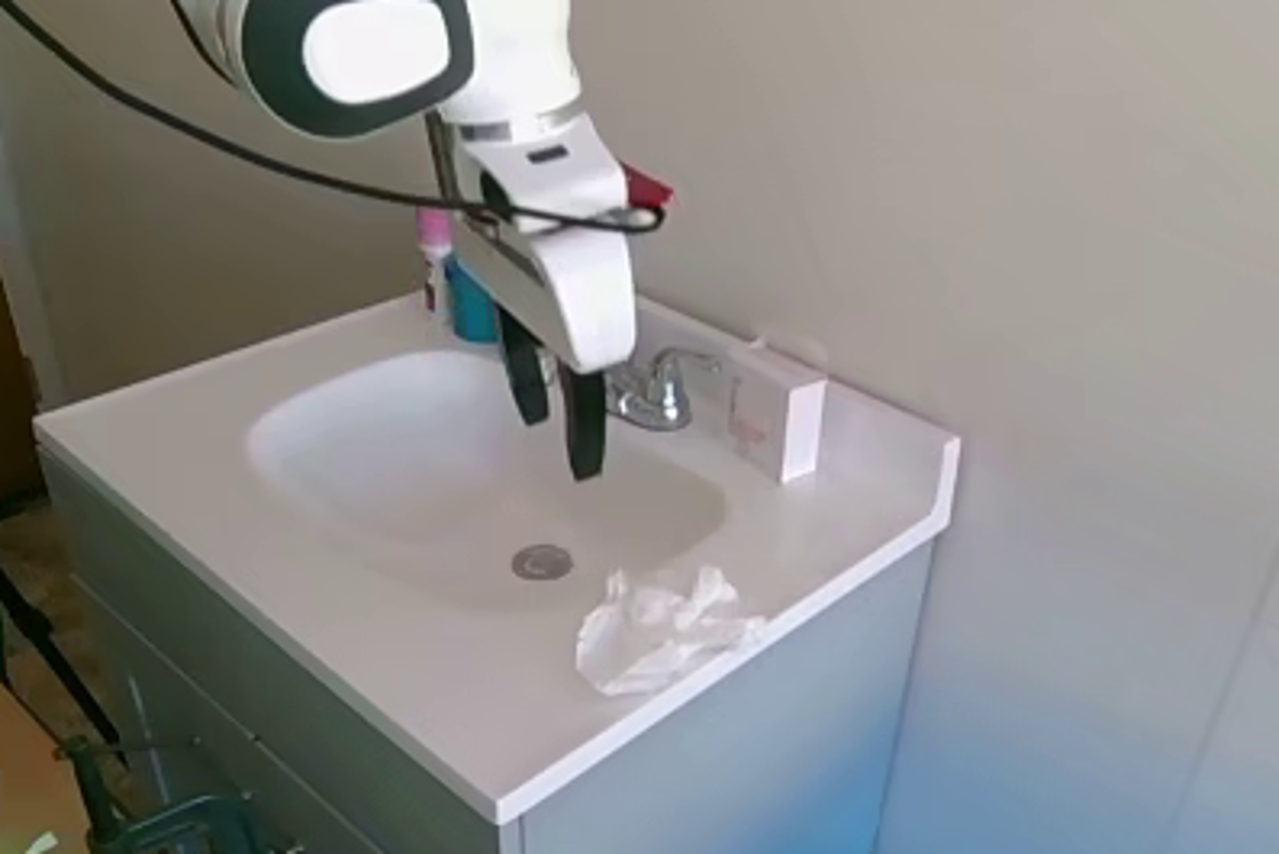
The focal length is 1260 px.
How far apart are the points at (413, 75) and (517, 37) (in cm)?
6.4
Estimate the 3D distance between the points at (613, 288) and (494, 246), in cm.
11.1
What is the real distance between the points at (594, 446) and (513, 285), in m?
0.107
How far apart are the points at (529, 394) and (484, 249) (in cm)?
10.9
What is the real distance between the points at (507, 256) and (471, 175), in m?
0.064
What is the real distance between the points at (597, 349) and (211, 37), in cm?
25.2
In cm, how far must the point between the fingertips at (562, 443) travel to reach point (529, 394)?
4.5
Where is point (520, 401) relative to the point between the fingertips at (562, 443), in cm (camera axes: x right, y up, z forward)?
-2.9, 2.9, 1.8
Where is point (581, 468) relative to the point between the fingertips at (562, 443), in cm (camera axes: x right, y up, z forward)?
1.5, -2.0, -4.1
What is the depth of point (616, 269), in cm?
66.9
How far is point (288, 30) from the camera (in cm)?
58.0
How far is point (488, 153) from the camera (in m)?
0.663
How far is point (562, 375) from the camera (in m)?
0.733
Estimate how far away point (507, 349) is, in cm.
81.8
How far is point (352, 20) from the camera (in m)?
0.586
